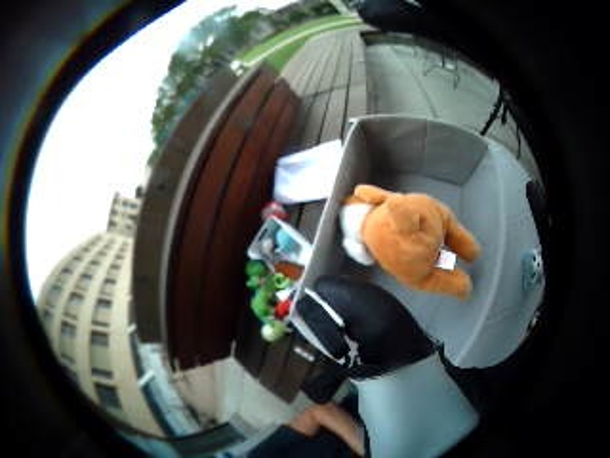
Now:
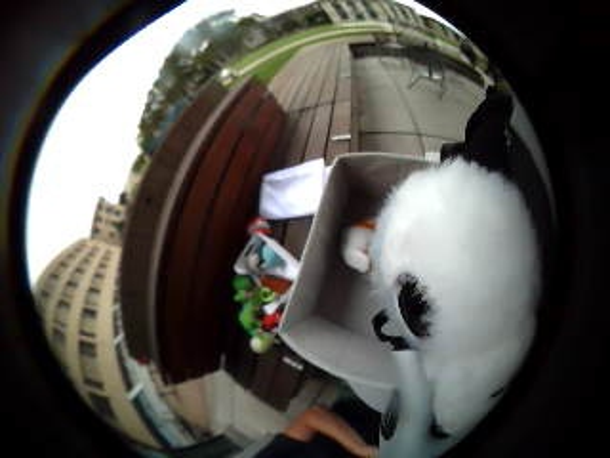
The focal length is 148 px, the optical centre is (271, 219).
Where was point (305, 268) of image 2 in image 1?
[319, 244]
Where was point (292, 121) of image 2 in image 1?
[306, 105]
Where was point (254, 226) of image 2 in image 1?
[269, 210]
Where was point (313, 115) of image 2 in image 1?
[327, 99]
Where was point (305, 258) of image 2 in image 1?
[320, 233]
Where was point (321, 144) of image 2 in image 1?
[337, 126]
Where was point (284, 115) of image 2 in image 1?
[298, 100]
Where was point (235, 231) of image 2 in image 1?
[249, 217]
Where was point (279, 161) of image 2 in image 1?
[294, 145]
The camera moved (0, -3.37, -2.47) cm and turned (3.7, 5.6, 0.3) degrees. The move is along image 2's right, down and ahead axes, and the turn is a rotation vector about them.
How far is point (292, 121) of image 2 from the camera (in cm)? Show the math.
Match in image 1: (306, 105)
Lens distortion: too large to triangulate
Estimated depth: about 108.5 cm
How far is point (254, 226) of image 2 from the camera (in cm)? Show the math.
Match in image 1: (269, 210)
Lens distortion: small
Without the rotation = (269, 210) rotated by (-3.7, -5.6, -0.3) degrees = (254, 220)
Parallax in y = 220 - 226 = -6 px, too small to triangulate
Estimated depth: about 77.3 cm
